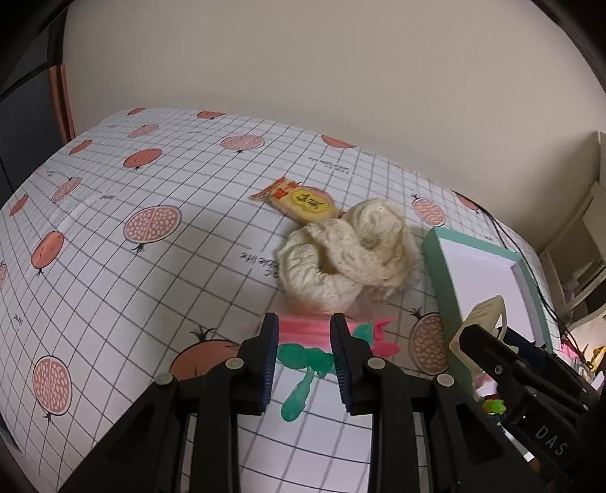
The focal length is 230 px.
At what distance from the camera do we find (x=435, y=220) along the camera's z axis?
1.008 feet

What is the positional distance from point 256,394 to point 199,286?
0.466 ft

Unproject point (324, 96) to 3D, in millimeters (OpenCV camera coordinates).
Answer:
(44, -326, 379)

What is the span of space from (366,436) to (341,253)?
14.4cm

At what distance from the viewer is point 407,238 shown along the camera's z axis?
186mm

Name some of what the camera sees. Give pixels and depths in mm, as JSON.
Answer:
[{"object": "green toy", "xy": [303, 364], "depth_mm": 116}]

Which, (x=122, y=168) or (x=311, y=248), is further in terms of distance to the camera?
(x=122, y=168)

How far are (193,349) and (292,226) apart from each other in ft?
0.512

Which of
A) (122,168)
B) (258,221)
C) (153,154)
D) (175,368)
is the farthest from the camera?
(153,154)

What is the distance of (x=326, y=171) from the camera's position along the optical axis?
32.6 cm

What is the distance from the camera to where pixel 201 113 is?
1.361ft

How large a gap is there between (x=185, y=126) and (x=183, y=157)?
14.2 centimetres

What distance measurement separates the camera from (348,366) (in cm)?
7.7

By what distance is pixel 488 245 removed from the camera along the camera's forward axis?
259 mm

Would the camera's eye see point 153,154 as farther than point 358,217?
Yes

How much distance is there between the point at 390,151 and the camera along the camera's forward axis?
0.410 metres

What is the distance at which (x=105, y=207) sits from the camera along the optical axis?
0.219 m

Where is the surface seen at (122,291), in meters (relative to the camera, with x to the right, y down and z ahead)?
(-0.165, 0.028, 0.166)
